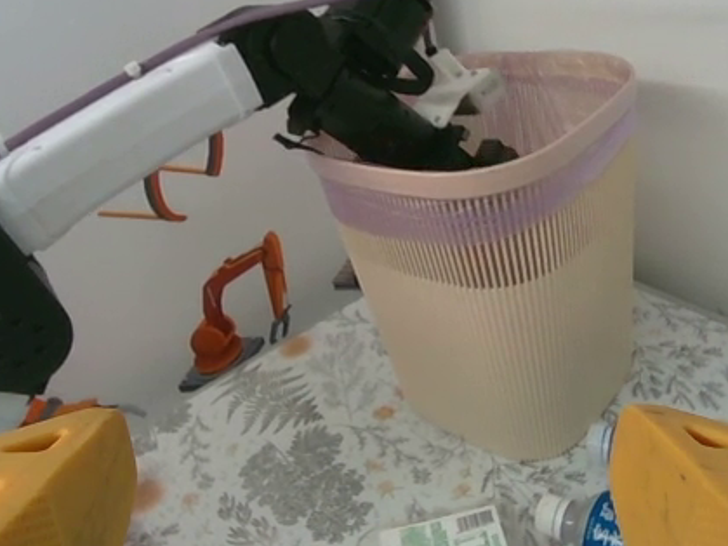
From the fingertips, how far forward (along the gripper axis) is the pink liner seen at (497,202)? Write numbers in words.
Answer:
Fourteen inches
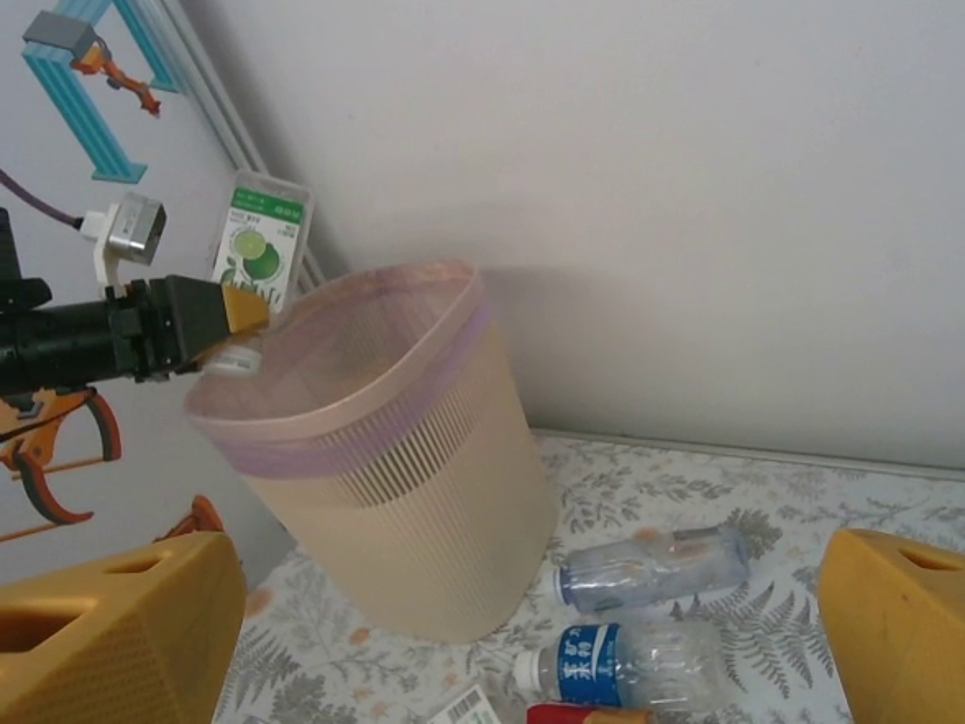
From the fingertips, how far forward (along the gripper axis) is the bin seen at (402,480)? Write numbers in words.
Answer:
Thirteen inches
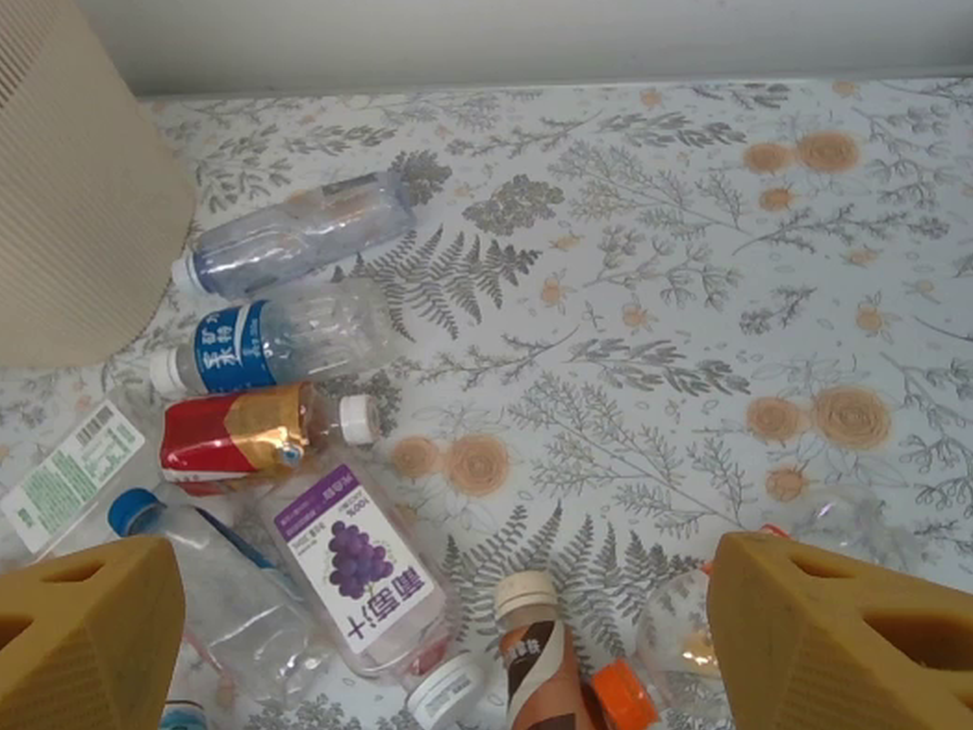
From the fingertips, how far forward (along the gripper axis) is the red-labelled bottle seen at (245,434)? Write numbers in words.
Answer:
Eleven inches
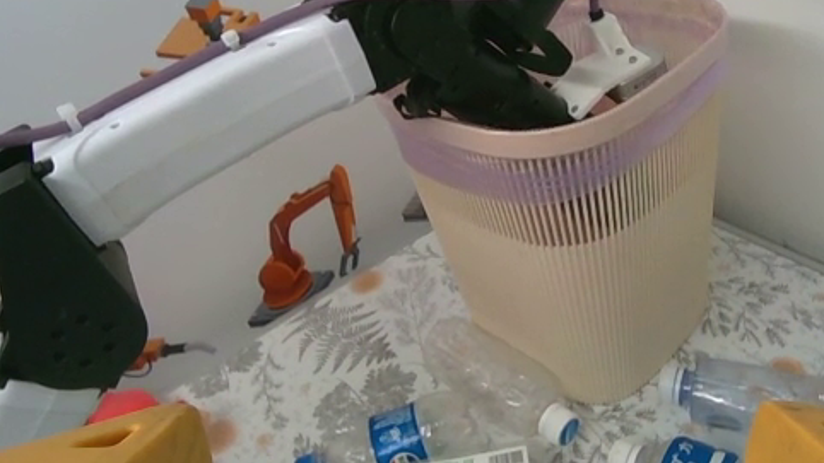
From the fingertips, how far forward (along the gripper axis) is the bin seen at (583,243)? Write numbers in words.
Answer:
Fourteen inches
